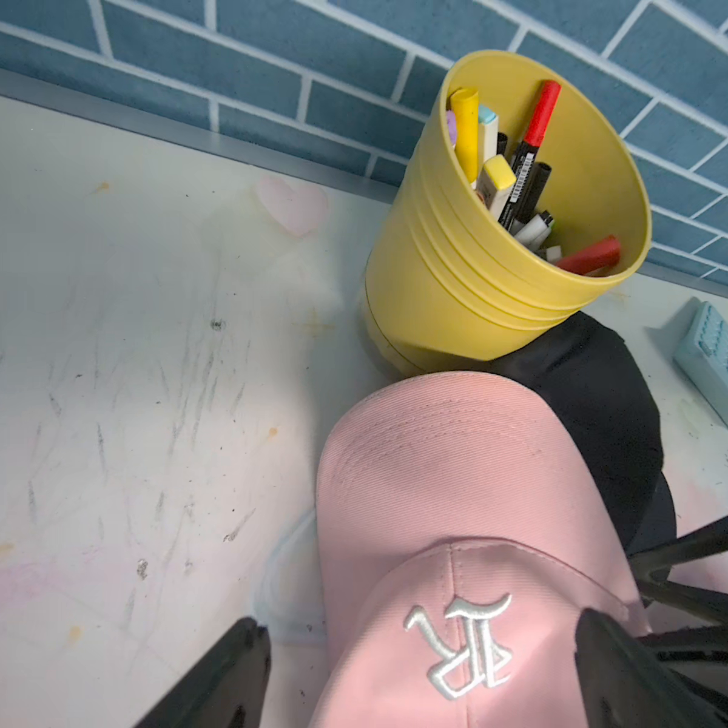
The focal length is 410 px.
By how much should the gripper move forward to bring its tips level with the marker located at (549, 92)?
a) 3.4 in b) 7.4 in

b) 7.4 in

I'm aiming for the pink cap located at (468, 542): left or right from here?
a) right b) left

a) right

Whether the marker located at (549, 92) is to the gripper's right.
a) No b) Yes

b) Yes

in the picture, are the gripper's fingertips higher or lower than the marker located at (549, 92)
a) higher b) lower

b) lower

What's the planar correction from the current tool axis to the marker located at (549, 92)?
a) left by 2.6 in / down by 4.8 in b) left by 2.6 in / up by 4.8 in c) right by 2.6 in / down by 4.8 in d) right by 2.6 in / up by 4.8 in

d) right by 2.6 in / up by 4.8 in

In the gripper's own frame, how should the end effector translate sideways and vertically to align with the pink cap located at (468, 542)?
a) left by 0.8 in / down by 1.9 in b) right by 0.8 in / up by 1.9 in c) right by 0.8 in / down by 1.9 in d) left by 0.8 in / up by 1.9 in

c) right by 0.8 in / down by 1.9 in

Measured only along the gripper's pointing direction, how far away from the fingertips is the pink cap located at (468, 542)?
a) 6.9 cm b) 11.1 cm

a) 6.9 cm

